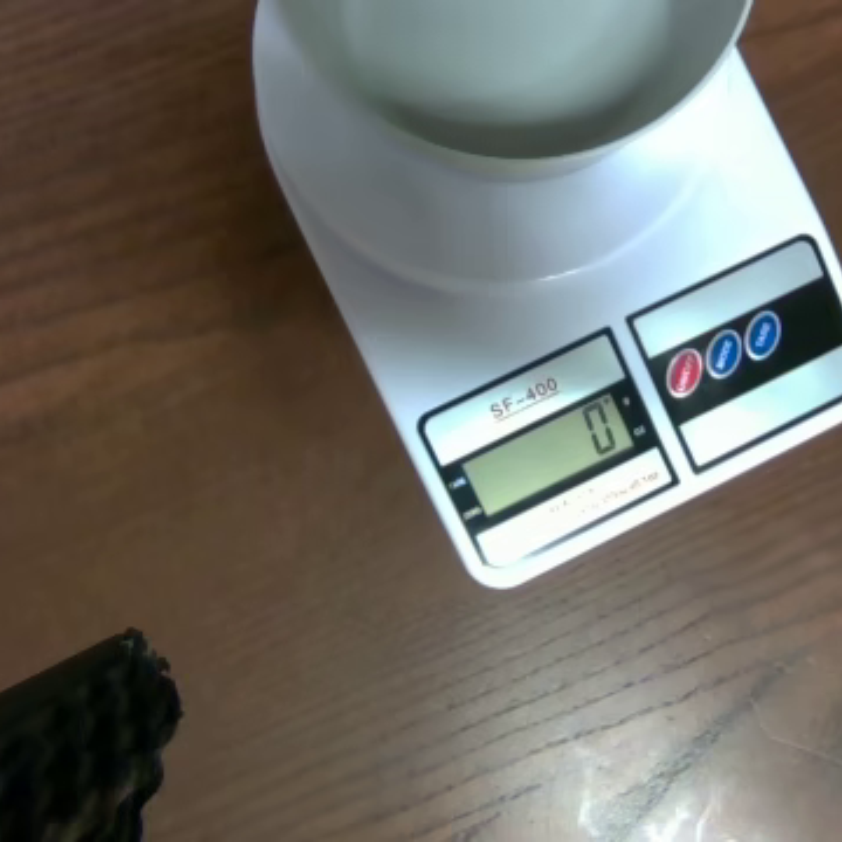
1. Is the width of the display greater than 2 inches?
nope
2. Hey, the place where the red round button seen at column 684, row 373 is: how would the scale seen at column 602, row 314 have to move to get there, in the camera's left/right, up/down and forward/back? Use inches. A rough figure will do. Use signs: + is right and down and forward.
1, 1, 0
3. Picture the camera frozen in place: which way must the display move to reach the horizontal centre of the image?
left
